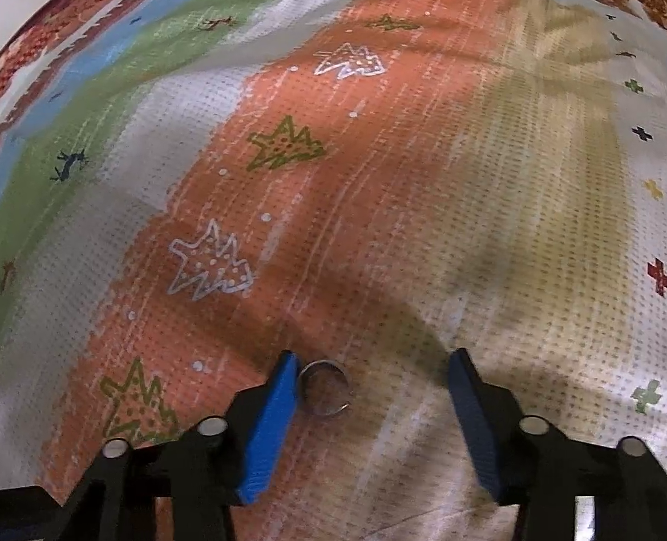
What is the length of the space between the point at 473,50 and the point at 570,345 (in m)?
0.19

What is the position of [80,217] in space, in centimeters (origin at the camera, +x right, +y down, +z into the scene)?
(-14.0, -2.9, 15.4)

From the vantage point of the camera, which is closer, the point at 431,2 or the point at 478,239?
the point at 478,239

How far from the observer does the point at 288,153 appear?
15.6cm

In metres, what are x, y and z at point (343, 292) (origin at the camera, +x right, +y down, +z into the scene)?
(0.003, 0.008, 0.127)

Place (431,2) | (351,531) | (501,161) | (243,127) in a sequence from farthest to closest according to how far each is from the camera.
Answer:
(431,2)
(243,127)
(501,161)
(351,531)

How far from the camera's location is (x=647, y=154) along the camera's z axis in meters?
0.14

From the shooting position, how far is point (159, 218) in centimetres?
14.9

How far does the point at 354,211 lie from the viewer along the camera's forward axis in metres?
0.14

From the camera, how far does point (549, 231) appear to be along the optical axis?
127 mm

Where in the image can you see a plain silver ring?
(325, 389)

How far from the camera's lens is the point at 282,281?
0.433 feet

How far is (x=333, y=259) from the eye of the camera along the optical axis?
133 millimetres

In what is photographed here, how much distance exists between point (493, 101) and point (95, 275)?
224 mm

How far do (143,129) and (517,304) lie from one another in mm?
212

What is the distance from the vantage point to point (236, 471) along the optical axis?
67 millimetres

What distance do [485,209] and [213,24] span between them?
0.844 feet

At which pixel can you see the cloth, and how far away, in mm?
(438, 177), 143 mm

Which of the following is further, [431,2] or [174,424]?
[431,2]
